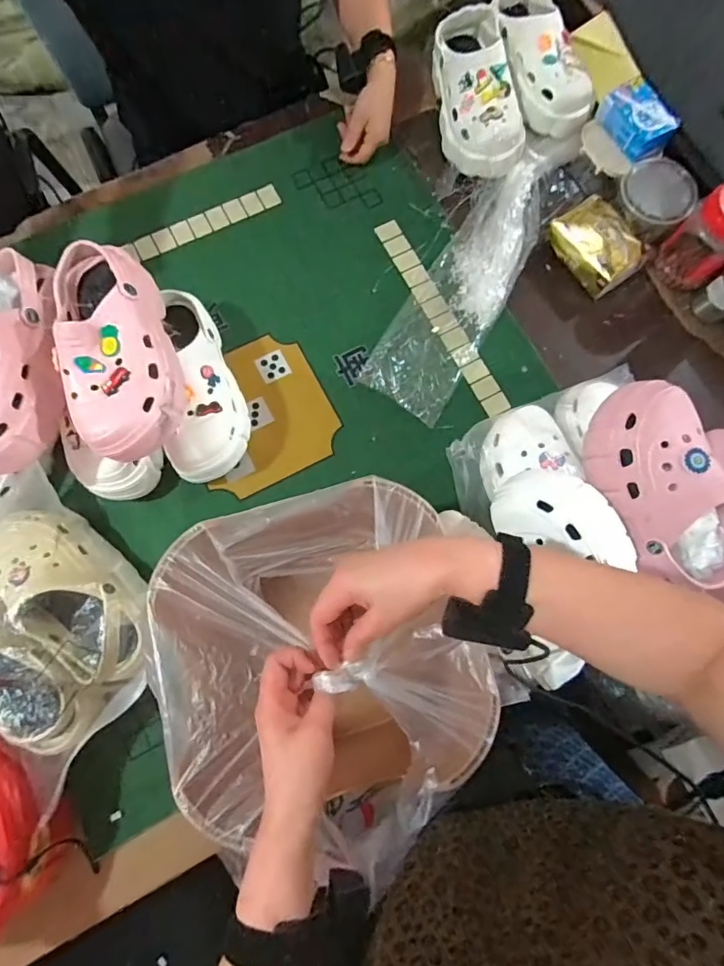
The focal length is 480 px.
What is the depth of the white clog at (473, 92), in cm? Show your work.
Opposite edges: (465, 6), (488, 179)
Physical size ≈ 28.8 cm
Size in the image = √((488 − 465)² + (179 − 6)²) = 175 px
Depth = focal length × physical size ÷ size in the image = 480 × 28.8 ÷ 175 = 79.0 cm
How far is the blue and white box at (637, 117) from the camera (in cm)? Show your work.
Opposite edges: (613, 90), (662, 151)
Physical size ≈ 12.4 cm
Size in the image = √((662 − 613)² + (151 − 90)²) = 78 px
Depth = focal length × physical size ÷ size in the image = 480 × 12.4 ÷ 78 = 76.3 cm
